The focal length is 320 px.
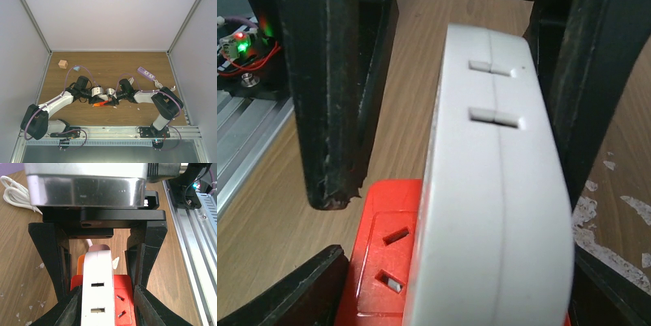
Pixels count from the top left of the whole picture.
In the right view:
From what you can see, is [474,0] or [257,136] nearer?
[257,136]

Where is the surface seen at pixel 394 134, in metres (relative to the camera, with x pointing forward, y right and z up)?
(0.251, -0.031, 0.022)

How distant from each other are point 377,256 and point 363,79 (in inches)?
1.94

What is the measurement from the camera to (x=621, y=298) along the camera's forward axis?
0.200 ft

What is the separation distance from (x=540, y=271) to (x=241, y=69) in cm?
32.4

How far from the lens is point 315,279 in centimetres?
7.3

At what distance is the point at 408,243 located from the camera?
0.10 meters

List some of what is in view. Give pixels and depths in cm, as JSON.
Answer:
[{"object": "plug", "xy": [496, 201], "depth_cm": 4.9}]

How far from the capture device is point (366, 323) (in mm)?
81

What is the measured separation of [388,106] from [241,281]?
16.1 centimetres

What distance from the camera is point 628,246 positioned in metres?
0.19

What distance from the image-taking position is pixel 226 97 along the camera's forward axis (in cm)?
28.6

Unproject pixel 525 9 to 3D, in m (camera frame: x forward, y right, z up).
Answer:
(0.391, 0.116, 0.195)

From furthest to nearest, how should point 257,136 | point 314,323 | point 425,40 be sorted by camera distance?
point 425,40, point 257,136, point 314,323

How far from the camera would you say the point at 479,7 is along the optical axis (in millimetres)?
395

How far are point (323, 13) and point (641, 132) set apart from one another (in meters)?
0.27

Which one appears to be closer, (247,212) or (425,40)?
(247,212)

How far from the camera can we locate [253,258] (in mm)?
190
